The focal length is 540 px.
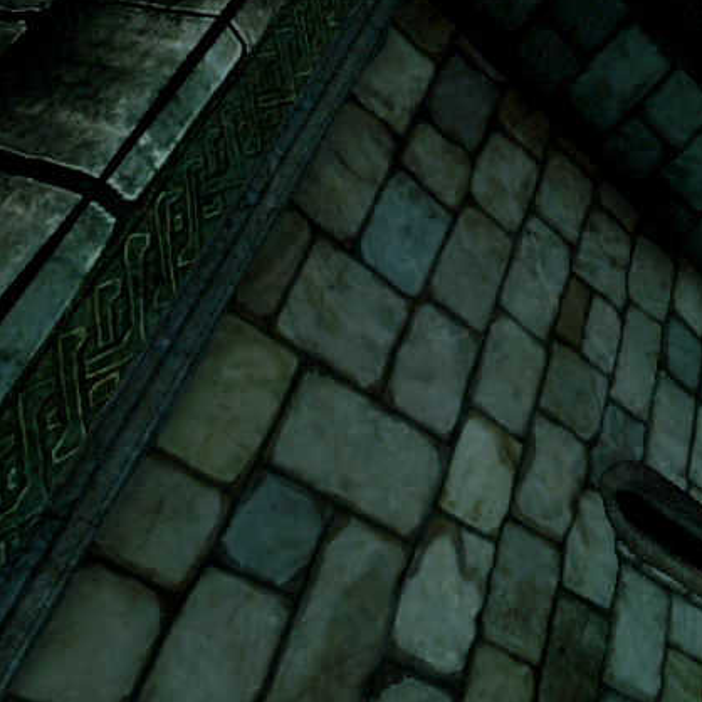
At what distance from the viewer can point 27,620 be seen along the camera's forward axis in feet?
4.05

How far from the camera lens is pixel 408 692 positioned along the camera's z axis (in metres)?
1.78

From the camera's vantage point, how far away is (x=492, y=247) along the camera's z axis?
2.20 m

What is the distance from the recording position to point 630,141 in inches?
101

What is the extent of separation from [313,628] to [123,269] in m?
1.14

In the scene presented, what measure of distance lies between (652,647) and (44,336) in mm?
2569

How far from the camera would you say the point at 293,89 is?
5.05 feet

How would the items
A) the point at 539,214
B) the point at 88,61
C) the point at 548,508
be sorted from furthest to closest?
the point at 539,214 > the point at 548,508 > the point at 88,61

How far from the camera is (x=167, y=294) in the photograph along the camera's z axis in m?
1.29

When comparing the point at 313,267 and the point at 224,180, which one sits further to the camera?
the point at 313,267

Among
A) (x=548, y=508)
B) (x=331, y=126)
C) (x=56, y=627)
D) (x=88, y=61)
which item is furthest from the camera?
(x=548, y=508)

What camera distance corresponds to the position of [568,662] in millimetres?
2142

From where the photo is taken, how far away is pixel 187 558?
1.46 meters

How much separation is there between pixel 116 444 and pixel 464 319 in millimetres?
1301

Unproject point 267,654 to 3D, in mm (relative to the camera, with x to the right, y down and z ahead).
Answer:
(-235, 820, 1556)

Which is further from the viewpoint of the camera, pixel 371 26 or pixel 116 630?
pixel 371 26

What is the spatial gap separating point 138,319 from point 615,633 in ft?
7.15

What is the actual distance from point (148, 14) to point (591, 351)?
2153 mm

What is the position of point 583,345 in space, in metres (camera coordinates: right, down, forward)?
(1.01, -0.04, 2.42)

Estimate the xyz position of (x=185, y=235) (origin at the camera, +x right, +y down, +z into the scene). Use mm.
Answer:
(-426, -300, 1331)

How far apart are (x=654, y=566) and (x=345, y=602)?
1.51m

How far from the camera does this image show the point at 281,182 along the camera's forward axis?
1670 mm

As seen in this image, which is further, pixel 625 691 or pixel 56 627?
pixel 625 691
